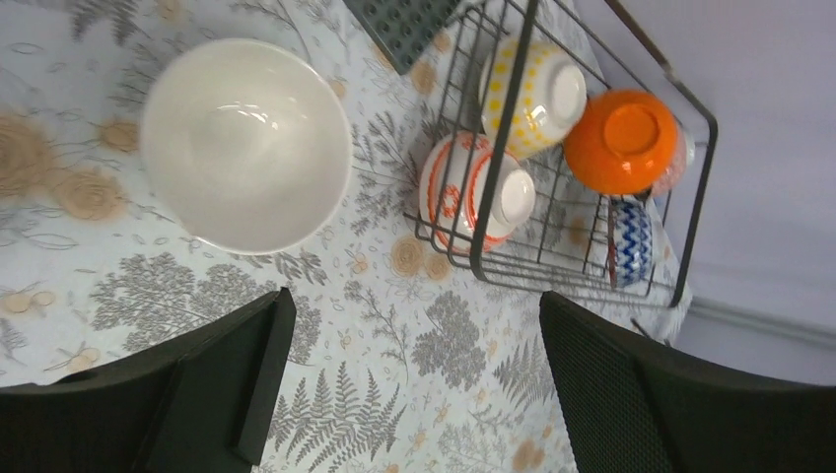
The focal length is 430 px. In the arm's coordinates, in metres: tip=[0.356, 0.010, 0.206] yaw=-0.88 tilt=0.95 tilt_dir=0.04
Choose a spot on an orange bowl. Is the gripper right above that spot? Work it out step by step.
Orange bowl: pixel (619, 145)
Going straight down, the gripper lands at: (271, 244)
Offset right in the image ≈ 0.341 m
Offset up in the image ≈ 0.069 m
Image right, in the arm's axes = (cos(yaw), sin(yaw)) = (cos(-0.88), sin(-0.88)) = (0.637, -0.771)
Image up, in the arm's axes = (-sin(yaw), cos(yaw)) = (0.771, 0.637)
Move = offset right × image right + offset up × image up = 0.341 × (0.637, -0.771) + 0.069 × (0.771, 0.637) = (0.270, -0.219) m
Target = tip + move = (0.356, 0.010) + (0.270, -0.219) = (0.626, -0.209) m
Length of the move = √(0.270² + (-0.219)²) = 0.348 m
Lined up (within 0.02 m)? 0.348 ≥ 0.02, so no
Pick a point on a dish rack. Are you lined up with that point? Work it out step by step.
Dish rack: pixel (549, 258)
Going straight down, the gripper lands at: (271, 244)
Offset right in the image ≈ 0.380 m
Offset up in the image ≈ -0.069 m
Image right, in the arm's axes = (cos(yaw), sin(yaw)) = (cos(-0.88), sin(-0.88)) = (0.637, -0.771)
Image up, in the arm's axes = (-sin(yaw), cos(yaw)) = (0.771, 0.637)
Move = offset right × image right + offset up × image up = 0.380 × (0.637, -0.771) + (-0.069) × (0.771, 0.637) = (0.189, -0.337) m
Target = tip + move = (0.356, 0.010) + (0.189, -0.337) = (0.545, -0.327) m
Length of the move = √(0.189² + (-0.337)²) = 0.386 m
Lined up (within 0.02 m)? 0.386 ≥ 0.02, so no
